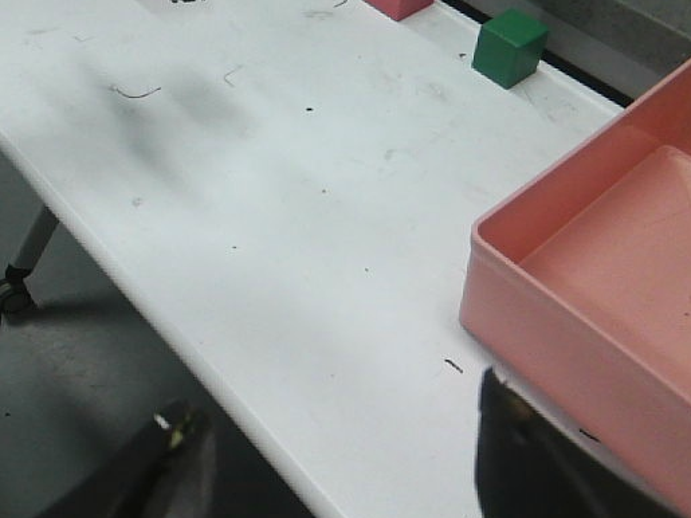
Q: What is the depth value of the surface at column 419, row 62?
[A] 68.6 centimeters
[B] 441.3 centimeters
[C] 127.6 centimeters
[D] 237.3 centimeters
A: A
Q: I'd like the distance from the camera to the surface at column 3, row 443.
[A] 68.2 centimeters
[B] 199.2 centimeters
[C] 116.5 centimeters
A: C
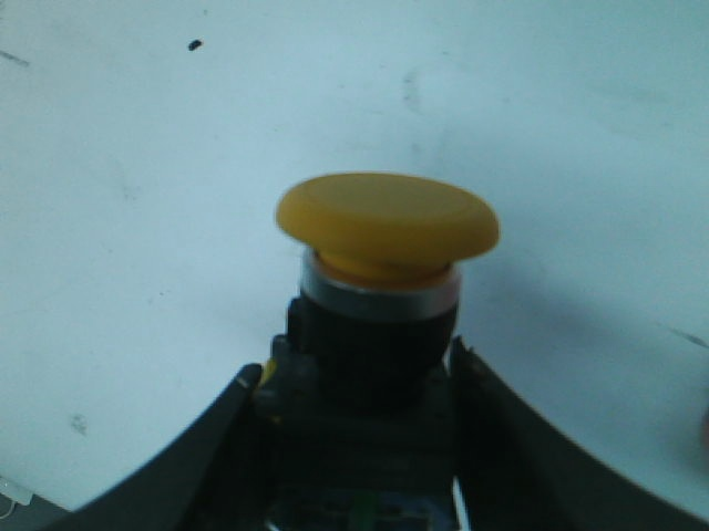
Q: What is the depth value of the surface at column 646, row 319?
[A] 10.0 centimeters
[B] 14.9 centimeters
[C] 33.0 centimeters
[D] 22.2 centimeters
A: D
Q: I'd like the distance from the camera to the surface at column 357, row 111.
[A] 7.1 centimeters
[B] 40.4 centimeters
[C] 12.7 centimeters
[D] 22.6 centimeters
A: D
